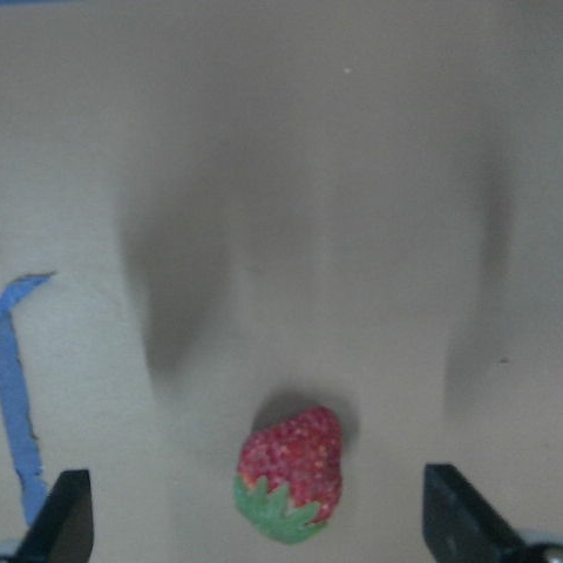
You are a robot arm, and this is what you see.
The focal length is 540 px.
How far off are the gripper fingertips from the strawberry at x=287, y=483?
Right now, the strawberry at x=287, y=483 is 0.015 meters from the gripper tips.
